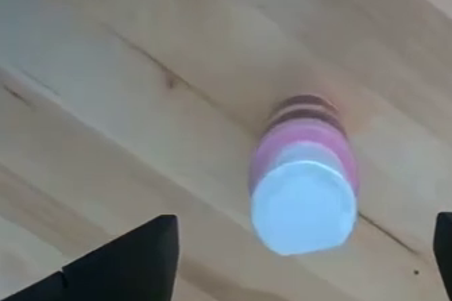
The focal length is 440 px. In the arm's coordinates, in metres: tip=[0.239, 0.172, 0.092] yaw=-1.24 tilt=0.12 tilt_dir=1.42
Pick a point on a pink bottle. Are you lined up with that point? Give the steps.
Pink bottle: at (305, 185)
Going straight down, the gripper lands at: (317, 237)
Error right in the picture ≈ -0.003 m
Error up in the picture ≈ 0.013 m
Picture right, in the arm's axes = (cos(yaw), sin(yaw)) = (cos(-1.24), sin(-1.24)) = (0.325, -0.946)
Picture up, in the arm's axes = (-sin(yaw), cos(yaw)) = (0.946, 0.325)
Move = error right × picture right + error up × picture up = -0.003 × (0.325, -0.946) + 0.013 × (0.946, 0.325) = (0.011, 0.007) m
New position = tip + move = (0.239, 0.172) + (0.011, 0.007) = (0.250, 0.179) m
Length of the move = √(0.011² + 0.007²) = 0.013 m
Lined up (within 0.02 m)? 0.013 < 0.02, so yes
